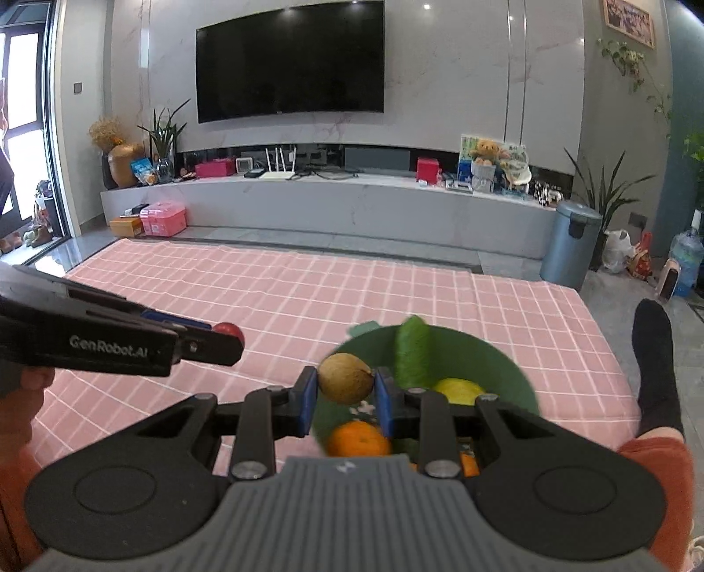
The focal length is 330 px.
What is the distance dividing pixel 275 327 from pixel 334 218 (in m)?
1.411

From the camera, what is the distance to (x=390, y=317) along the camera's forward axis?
18.80 inches

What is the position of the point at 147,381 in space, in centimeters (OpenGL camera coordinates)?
(-25.2, -10.7, -35.1)

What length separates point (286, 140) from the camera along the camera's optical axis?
6.061ft

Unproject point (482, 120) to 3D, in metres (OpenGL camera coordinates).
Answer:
(0.752, 0.982, -1.540)

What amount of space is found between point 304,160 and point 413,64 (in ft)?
2.878

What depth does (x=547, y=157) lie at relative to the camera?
1537 mm

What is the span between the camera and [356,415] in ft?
1.062

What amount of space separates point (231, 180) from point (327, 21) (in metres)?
1.104

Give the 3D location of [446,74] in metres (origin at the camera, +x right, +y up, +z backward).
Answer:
(0.545, 1.216, -1.445)

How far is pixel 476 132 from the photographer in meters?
1.585

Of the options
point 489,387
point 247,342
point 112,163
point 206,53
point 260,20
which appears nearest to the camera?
point 489,387

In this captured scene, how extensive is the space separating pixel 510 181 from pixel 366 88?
93.9 centimetres

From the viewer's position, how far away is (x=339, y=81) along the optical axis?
4.976 ft

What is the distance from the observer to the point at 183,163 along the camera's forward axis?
206.3 cm

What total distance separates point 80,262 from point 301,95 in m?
1.774

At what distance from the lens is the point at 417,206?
1.645m

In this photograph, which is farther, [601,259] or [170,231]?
[170,231]

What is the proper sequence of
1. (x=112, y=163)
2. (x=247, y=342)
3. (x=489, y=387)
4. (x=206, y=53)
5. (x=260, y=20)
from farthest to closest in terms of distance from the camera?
(x=112, y=163) > (x=206, y=53) > (x=260, y=20) > (x=247, y=342) > (x=489, y=387)

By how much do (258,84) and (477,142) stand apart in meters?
1.298

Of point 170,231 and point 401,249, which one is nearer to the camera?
point 401,249

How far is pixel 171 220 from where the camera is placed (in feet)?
6.041

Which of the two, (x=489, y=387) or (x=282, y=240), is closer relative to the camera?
(x=489, y=387)
